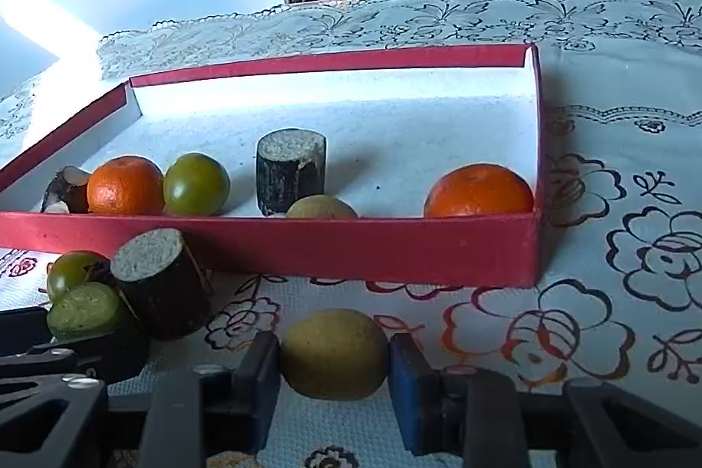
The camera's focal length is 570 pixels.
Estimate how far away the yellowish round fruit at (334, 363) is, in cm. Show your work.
True size ≈ 2.3 cm
Edges: (334, 308), (334, 400)
Size in pixels = 400 - 308 = 92 px
Depth = focal length · true size / size in pixels = 570 · 2.3 / 92 = 14.2 cm
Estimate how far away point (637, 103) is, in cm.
30.9
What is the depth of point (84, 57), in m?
0.744
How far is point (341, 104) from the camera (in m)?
0.380
